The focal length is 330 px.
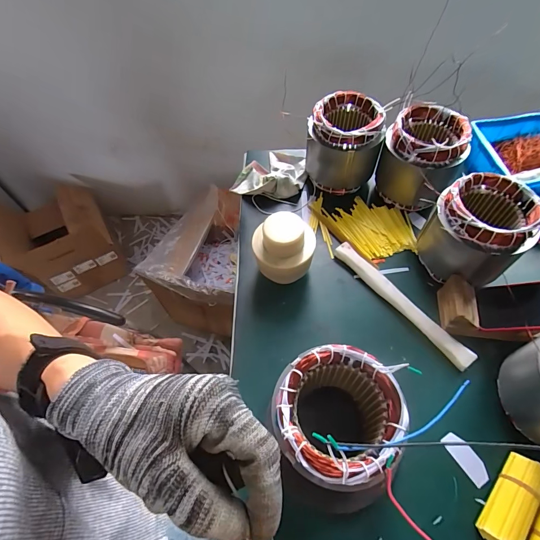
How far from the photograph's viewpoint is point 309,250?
0.577 metres

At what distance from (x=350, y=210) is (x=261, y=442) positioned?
0.625 metres

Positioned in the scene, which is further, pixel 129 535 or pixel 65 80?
pixel 65 80

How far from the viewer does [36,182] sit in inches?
58.77

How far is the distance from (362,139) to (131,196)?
1231mm

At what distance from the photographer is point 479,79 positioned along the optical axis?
4.519 feet

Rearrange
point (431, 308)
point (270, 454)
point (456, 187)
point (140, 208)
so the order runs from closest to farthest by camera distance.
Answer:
point (270, 454), point (456, 187), point (431, 308), point (140, 208)

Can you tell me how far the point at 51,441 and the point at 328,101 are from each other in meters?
0.722

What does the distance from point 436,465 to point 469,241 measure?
33.9 cm

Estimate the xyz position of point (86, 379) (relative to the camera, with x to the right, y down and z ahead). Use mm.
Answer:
(-109, 65, 199)

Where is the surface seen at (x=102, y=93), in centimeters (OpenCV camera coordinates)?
(-67.9, -71.8, 135.1)

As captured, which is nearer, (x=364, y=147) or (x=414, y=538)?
(x=414, y=538)

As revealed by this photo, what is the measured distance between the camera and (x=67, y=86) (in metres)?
1.306

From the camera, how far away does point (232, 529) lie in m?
0.158

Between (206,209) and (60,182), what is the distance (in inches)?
29.25

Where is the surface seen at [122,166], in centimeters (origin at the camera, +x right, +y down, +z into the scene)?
(-65.6, -46.4, 148.6)

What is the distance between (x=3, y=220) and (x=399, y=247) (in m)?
1.573

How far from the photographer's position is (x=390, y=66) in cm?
145.5

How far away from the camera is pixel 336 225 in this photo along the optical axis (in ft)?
2.332

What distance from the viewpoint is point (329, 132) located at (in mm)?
646

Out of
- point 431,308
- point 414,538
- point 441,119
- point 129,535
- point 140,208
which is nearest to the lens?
point 129,535

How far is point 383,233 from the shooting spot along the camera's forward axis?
0.683 m

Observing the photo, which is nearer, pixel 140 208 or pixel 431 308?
pixel 431 308
